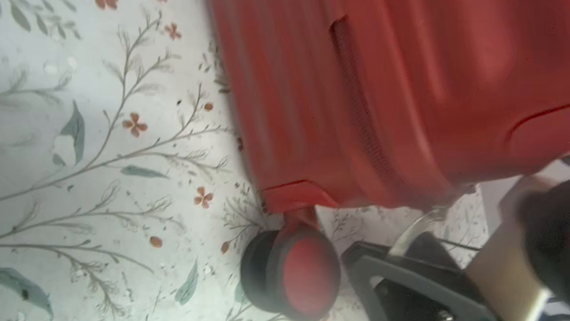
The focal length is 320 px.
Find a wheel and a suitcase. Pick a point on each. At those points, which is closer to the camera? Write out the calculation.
Wheel: at (290, 264), depth ≈ 20.8 cm
Suitcase: at (461, 34), depth ≈ 12.3 cm
Depths: 12.3 < 20.8
Answer: suitcase
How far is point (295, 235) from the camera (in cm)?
21.7
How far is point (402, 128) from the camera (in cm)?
14.1
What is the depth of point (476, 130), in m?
0.125
